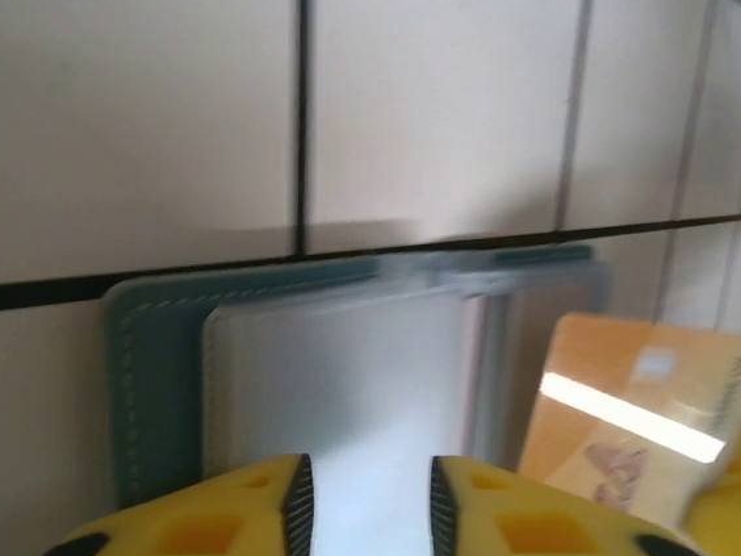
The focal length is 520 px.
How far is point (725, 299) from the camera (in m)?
0.311
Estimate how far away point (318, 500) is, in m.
0.118
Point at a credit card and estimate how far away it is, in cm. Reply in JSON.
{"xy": [643, 417], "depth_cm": 12.9}
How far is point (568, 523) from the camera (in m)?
0.069
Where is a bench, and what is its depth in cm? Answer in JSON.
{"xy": [116, 103], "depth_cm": 7.8}
